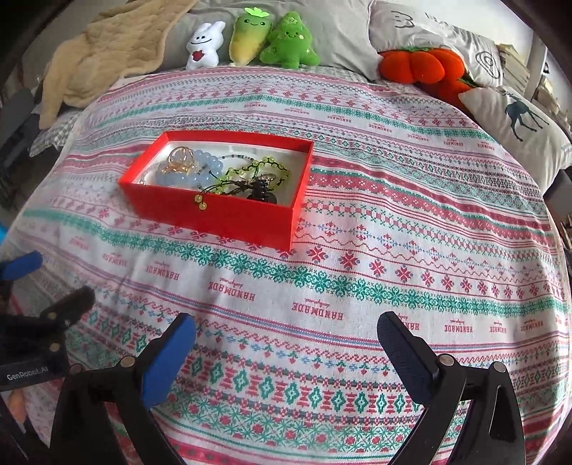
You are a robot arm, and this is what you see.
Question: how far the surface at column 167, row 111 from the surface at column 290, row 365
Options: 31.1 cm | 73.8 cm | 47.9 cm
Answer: 47.9 cm

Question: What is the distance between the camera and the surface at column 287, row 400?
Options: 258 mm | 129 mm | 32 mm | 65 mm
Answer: 129 mm

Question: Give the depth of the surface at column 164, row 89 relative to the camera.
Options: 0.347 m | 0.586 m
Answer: 0.347 m

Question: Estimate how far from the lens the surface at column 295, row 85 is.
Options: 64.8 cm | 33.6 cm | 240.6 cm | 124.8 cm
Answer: 33.6 cm

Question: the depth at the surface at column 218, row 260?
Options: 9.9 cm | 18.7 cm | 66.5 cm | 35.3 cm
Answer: 18.7 cm

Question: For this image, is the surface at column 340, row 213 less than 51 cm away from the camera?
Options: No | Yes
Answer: Yes

